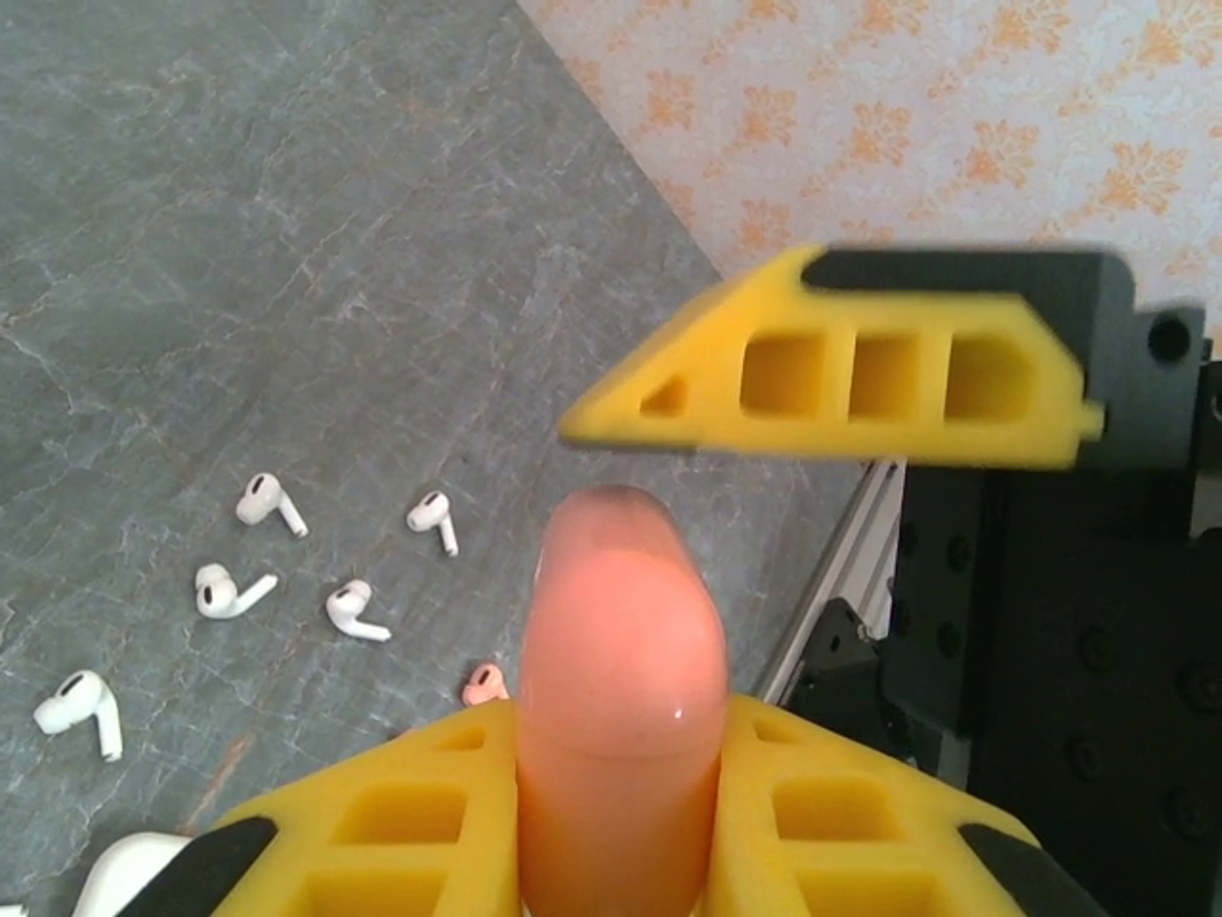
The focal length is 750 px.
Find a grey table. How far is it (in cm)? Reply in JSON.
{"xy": [287, 230], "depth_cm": 40.3}
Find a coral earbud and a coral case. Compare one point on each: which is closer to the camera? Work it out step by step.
Coral earbud: at (487, 681), depth ~ 36.0 cm
Coral case: at (621, 726), depth ~ 6.6 cm
Compare the depths: 6.6 < 36.0
Closer: coral case
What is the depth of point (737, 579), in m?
0.519
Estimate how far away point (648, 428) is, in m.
0.094
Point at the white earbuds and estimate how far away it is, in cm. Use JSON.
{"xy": [272, 503], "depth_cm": 32.8}
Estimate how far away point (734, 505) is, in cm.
55.0
